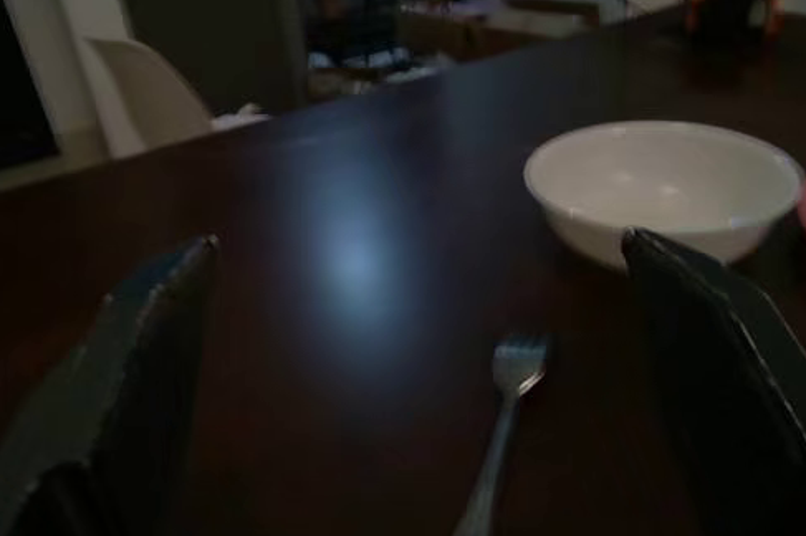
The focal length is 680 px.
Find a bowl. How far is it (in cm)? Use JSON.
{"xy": [664, 187], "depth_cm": 42.6}
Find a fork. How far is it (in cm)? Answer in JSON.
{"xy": [490, 464], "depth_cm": 27.3}
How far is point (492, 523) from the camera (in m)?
0.251
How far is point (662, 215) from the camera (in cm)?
41.6
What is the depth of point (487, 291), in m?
0.381
